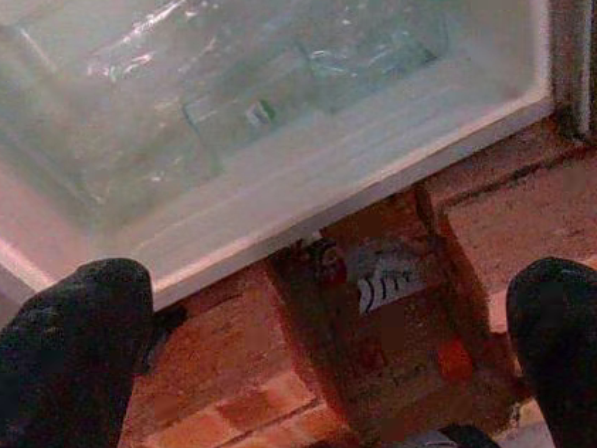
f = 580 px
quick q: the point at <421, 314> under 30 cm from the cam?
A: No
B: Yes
A
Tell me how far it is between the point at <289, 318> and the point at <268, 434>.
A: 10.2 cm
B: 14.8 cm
A
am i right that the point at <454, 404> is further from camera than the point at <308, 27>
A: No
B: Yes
B
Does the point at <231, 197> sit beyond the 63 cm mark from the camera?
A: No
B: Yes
A
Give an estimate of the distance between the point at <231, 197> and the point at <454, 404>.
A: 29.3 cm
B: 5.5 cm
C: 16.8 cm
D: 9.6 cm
A
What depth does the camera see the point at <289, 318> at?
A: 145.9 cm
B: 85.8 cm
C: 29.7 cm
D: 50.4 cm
D
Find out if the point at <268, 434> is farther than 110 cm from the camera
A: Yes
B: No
B
